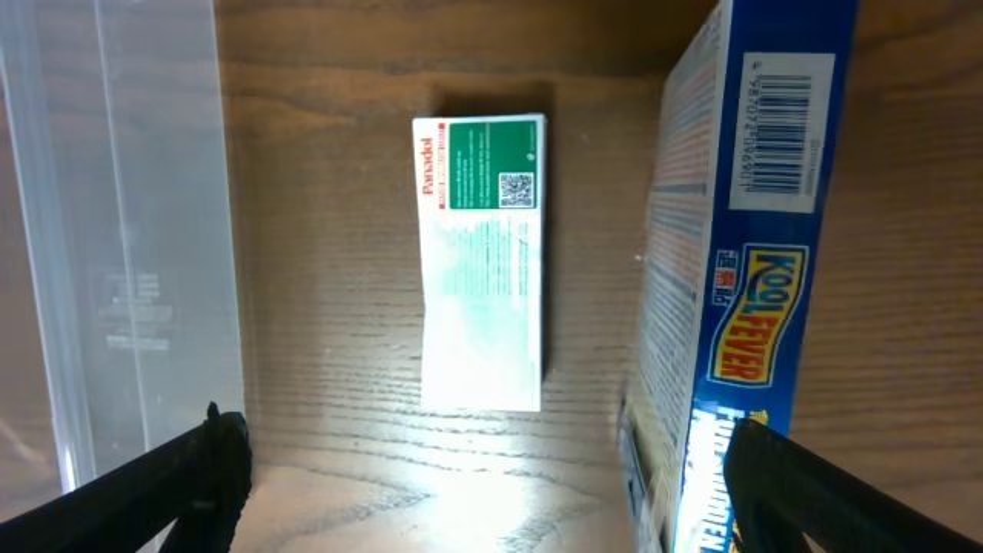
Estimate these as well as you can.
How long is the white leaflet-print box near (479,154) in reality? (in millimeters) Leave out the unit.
117
